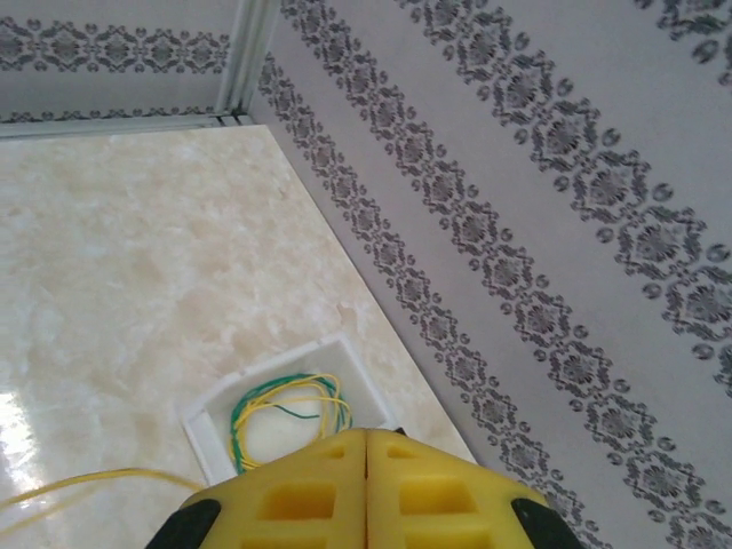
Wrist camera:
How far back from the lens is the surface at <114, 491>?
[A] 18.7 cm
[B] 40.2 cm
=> B
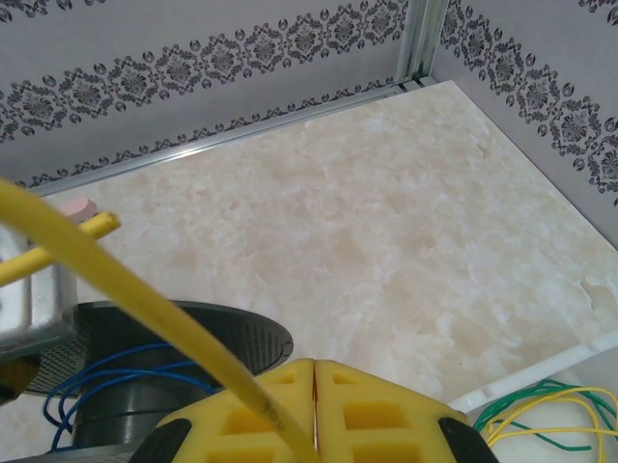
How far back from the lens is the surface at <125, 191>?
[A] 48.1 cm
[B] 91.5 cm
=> A
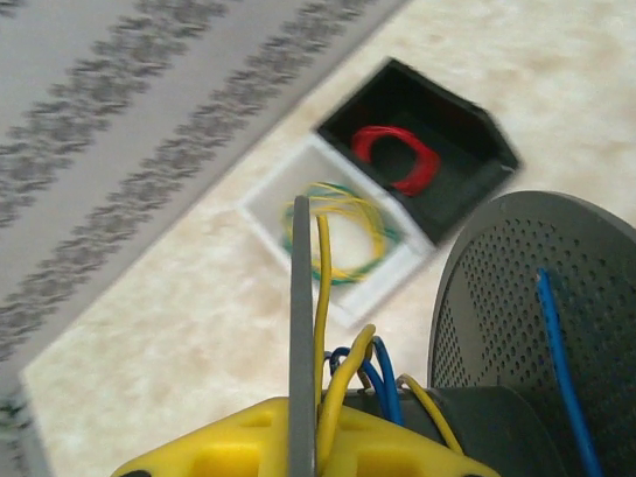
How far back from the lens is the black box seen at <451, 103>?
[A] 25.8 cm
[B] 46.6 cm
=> B
